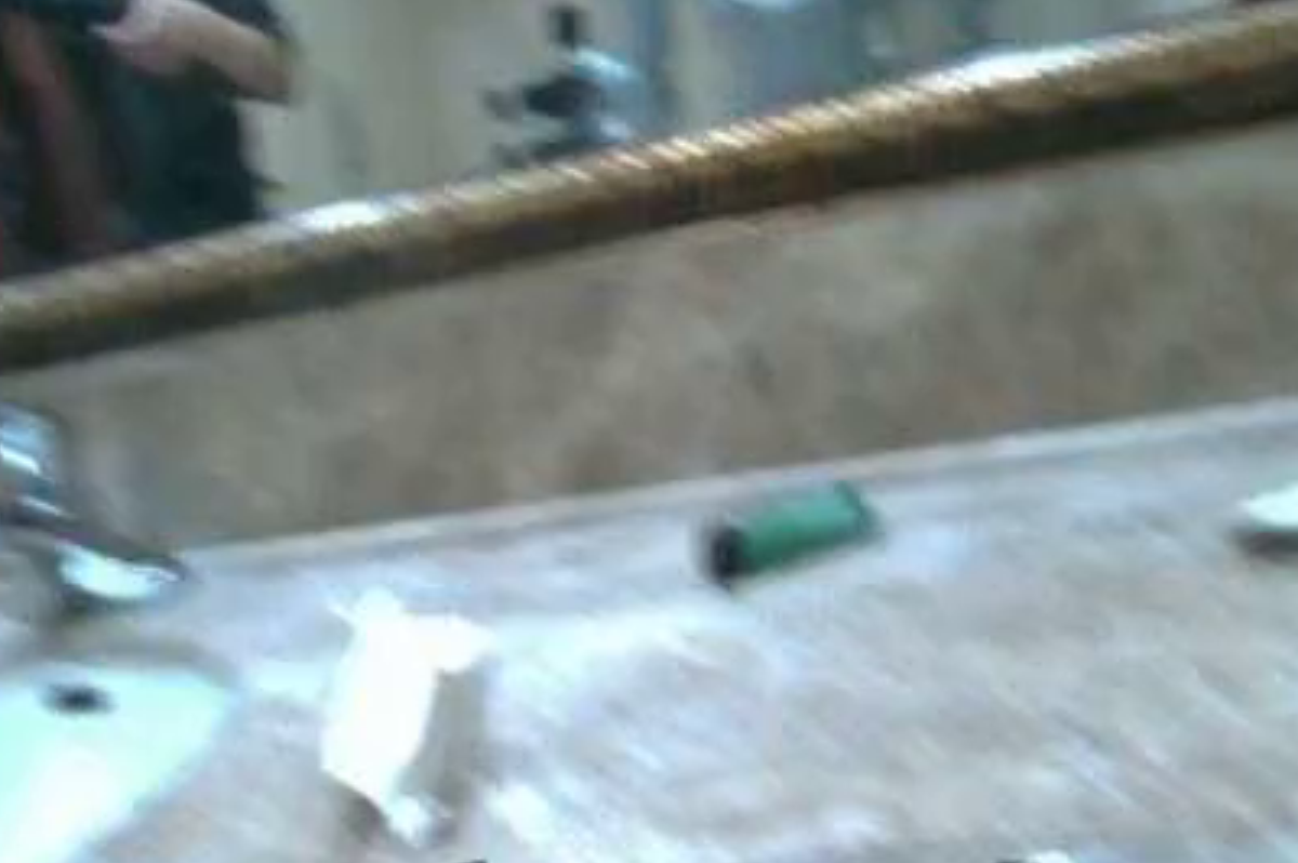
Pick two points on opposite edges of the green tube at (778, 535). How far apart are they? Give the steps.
True span ≈ 9.8 cm
Endpoints: (704, 560), (868, 506)
Apparent span = sqrt((868 - 704)^2 + (560 - 506)^2) = 173 px
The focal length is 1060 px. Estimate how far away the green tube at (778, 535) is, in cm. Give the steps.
Depth = focal length * true span / apparent span = 1060 * 9.8 / 173 = 60.0 cm
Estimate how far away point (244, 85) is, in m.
1.697
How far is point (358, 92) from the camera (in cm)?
275.7
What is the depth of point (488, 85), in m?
2.768
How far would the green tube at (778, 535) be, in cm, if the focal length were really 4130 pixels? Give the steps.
Depth = focal length * true span / apparent span = 4130 * 9.8 / 173 = 234.0 cm
